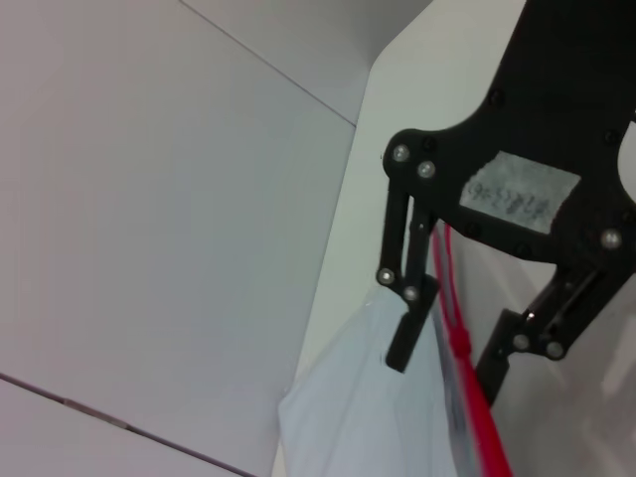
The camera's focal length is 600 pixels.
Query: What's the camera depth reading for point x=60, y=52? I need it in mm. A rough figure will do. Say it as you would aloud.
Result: Four hundred eighty-nine millimetres.
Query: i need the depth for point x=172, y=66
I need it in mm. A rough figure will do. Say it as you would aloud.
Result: Five hundred fifty millimetres.
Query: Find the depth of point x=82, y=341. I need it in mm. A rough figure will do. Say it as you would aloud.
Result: Four hundred twenty-one millimetres.
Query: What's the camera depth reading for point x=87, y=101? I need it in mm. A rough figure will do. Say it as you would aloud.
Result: Four hundred eighty-seven millimetres.
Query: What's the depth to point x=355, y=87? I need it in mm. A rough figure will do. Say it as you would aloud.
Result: Six hundred eighty-four millimetres.
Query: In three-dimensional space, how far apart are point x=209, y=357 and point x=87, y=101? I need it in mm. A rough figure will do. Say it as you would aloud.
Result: Two hundred twenty-five millimetres.
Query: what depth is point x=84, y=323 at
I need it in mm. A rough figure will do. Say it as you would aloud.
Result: Four hundred twenty-five millimetres.
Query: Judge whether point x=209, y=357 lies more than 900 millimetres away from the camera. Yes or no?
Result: No.
